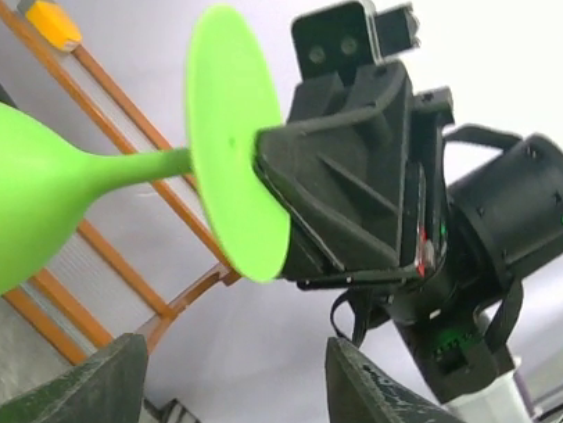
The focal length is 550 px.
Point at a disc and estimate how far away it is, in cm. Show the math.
Location: (232, 93)
Endpoints: (225, 6), (247, 277)
Size in pixels = sqrt((247 - 225)^2 + (277 - 6)^2) = 272 px
Actual size ≈ 7.0 cm
Depth = focal length * actual size / size in pixels = 550 * 7.0 / 272 = 14.2 cm
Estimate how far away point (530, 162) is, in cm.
28.6
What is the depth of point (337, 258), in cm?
21.3
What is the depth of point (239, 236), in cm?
14.2
